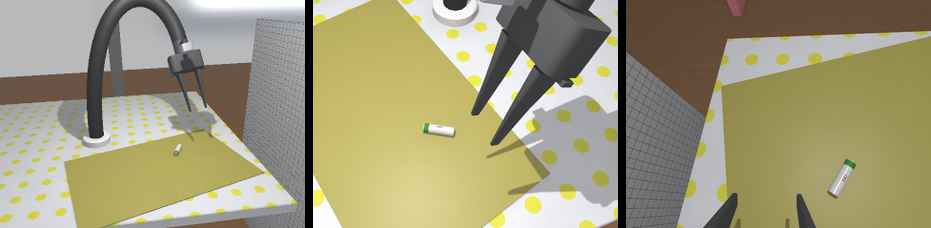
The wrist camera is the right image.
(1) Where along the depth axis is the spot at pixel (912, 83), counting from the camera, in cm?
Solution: 30.8 cm.
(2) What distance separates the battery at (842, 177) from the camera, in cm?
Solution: 25.5 cm.
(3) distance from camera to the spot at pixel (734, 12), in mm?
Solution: 1581 mm.
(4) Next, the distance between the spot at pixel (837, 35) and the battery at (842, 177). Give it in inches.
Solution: 9.9 in.
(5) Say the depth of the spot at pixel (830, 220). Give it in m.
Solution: 0.251 m.
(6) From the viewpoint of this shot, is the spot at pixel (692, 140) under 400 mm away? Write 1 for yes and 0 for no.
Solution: 0
